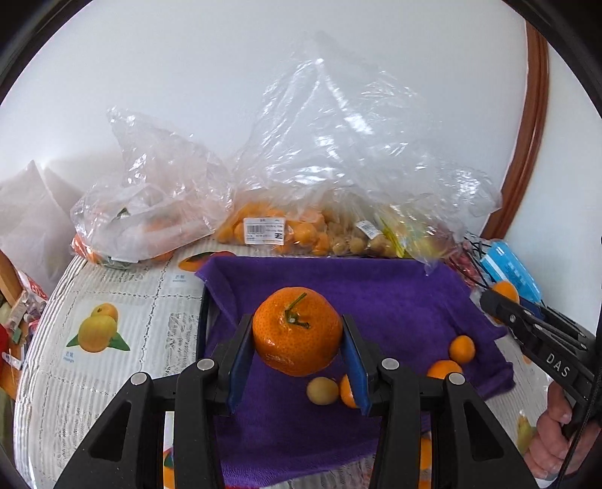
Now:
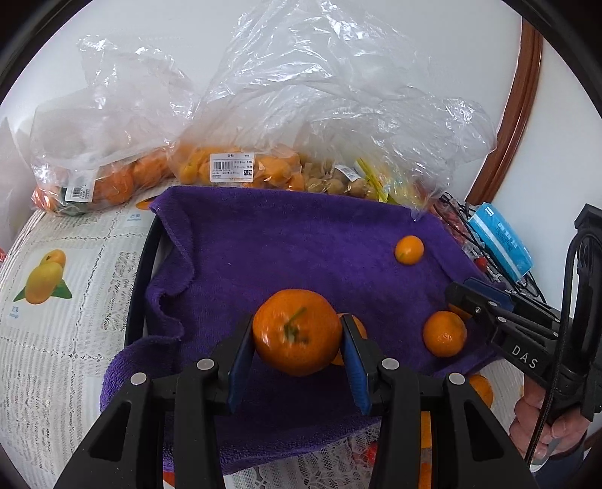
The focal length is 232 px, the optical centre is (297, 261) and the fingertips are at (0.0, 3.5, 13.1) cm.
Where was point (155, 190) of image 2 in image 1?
[195, 249]
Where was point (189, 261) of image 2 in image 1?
[234, 323]
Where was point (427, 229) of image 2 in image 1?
[438, 279]
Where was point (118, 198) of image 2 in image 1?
[161, 257]
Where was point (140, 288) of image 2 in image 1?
[199, 351]
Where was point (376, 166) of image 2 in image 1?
[393, 223]
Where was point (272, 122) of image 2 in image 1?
[299, 193]
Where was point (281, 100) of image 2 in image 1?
[307, 175]
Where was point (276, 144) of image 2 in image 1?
[304, 210]
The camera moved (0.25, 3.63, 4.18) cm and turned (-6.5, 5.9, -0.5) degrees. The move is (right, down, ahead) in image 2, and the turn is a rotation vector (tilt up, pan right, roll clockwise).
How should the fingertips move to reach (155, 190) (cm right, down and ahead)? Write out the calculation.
Match in image 1: (195, 249)
Lens distortion: too large to triangulate
Depth ~ 23.6 cm
Right of the camera ~ -17.3 cm
Down from the camera ~ -8.6 cm
Offset = (right, down, depth) - fingertips = (-17.3, -8.6, 23.6) - (0.0, 3.5, 13.1) = (-17.3, -12.1, 10.5) cm
Is that point where the fingertips would close? no
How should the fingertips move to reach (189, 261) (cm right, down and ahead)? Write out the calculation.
Match in image 1: (234, 323)
Lens distortion: too large to triangulate
Depth ~ 15.9 cm
Right of the camera ~ -8.0 cm
Down from the camera ~ 0.0 cm
Offset = (right, down, depth) - fingertips = (-8.0, 0.0, 15.9) - (0.0, 3.5, 13.1) = (-8.0, -3.5, 2.8) cm
Is that point where the fingertips would close? no
